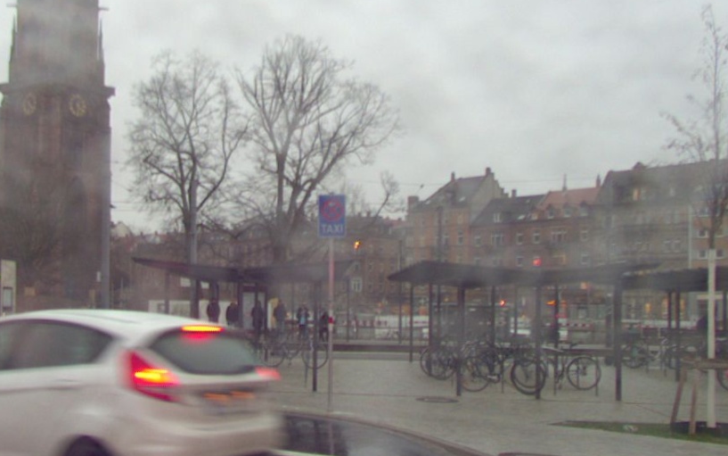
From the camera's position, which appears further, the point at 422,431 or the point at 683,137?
the point at 683,137

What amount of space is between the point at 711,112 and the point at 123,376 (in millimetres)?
10663

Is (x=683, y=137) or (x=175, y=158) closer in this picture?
(x=683, y=137)

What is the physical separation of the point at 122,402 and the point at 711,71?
1099 cm

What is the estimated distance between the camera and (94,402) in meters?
5.50

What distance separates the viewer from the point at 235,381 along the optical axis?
5479 mm

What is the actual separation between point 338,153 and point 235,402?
57831 millimetres

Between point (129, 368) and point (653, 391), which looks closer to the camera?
point (129, 368)

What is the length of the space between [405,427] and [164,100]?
58267mm

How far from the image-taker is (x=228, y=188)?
193ft

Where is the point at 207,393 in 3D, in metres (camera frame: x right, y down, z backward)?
(-0.97, 0.99, -5.38)

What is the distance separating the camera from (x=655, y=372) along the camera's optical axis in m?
25.4

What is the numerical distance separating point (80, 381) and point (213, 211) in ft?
189

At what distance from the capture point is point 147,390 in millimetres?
5364

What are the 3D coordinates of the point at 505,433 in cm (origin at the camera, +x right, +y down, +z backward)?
(177, 257, -1178)

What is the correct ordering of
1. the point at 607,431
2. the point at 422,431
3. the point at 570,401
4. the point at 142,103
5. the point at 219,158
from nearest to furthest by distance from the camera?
the point at 422,431 < the point at 607,431 < the point at 570,401 < the point at 142,103 < the point at 219,158

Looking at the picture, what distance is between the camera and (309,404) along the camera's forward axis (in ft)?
20.0

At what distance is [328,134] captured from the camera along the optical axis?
2614 inches

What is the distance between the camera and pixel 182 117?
68808 mm

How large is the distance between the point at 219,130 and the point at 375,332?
25252 mm

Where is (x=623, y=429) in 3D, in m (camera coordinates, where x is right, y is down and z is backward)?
(3.69, 2.87, -13.60)

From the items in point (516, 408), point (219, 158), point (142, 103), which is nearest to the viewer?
point (516, 408)

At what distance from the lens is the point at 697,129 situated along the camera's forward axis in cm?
1354
